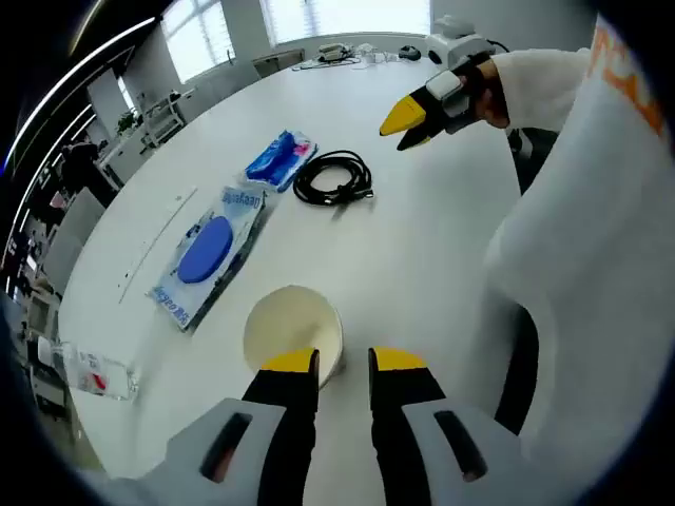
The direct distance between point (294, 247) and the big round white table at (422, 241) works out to 14.9 centimeters.
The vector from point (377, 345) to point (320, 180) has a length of 24.2 centimeters.
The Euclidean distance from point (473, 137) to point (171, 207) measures 64.2 centimeters.
